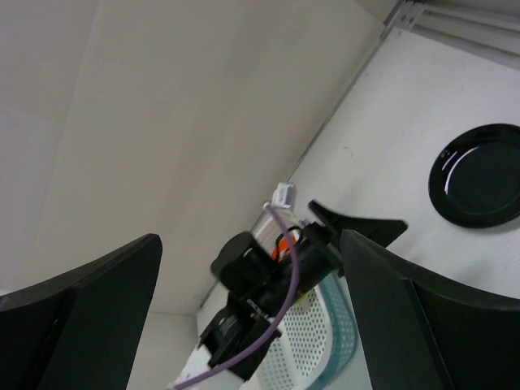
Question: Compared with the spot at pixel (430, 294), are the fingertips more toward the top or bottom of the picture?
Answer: top

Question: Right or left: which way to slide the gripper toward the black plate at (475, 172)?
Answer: right

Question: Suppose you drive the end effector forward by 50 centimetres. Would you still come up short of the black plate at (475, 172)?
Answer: nope

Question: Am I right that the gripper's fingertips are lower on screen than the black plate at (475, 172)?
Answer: yep

